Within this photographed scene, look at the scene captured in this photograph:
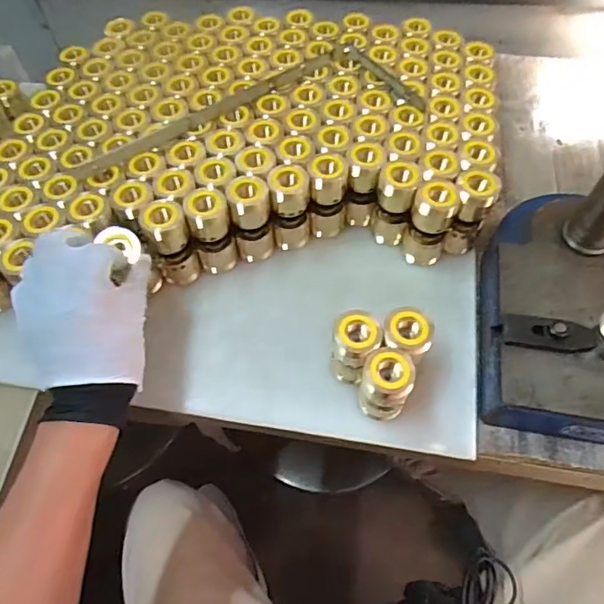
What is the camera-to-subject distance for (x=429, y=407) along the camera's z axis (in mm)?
456

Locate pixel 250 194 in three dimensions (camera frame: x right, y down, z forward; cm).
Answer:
(-5.0, -10.4, 47.9)

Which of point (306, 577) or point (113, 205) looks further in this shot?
point (306, 577)

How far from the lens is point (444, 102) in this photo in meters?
0.534

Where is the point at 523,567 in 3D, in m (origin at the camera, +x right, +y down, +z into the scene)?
(0.246, 0.295, 0.549)

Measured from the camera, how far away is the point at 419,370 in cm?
48.0

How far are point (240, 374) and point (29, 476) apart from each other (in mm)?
194

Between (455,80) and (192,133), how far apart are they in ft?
0.974

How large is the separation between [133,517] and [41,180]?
1.325ft

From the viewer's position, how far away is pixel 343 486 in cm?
113.8

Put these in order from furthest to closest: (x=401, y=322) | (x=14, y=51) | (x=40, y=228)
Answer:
(x=14, y=51) → (x=40, y=228) → (x=401, y=322)

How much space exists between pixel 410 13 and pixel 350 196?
1.218 ft

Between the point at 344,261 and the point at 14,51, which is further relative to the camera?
the point at 14,51

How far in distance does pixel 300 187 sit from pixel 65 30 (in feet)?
2.068

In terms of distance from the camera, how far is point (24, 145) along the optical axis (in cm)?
52.0

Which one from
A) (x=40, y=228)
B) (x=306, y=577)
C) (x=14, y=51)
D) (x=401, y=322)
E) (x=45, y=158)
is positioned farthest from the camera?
(x=306, y=577)

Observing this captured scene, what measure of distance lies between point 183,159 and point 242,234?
0.097 m

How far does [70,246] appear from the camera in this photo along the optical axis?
0.388 metres

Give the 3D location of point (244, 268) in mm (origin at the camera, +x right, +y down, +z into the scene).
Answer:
(-63, -36, 546)

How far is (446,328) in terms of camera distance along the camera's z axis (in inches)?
19.40

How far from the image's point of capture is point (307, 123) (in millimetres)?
522

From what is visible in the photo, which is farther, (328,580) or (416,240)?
(328,580)

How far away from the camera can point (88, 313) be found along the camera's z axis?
0.376 metres
